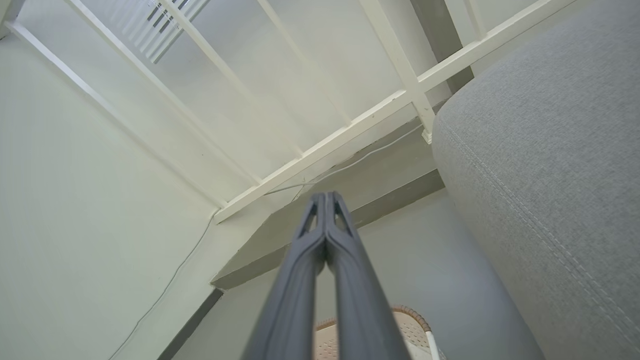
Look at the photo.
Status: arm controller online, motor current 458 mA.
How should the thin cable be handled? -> Gently, without yanking it
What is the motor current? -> 458 mA
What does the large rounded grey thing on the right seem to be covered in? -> Woven fabric
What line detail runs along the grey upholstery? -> A stitched seam
The spot seen at (415, 326) — depth in centimetres? -> 39.1 centimetres
What depth does the camera see pixel (133, 159) at in centimetres? -> 84.9 centimetres
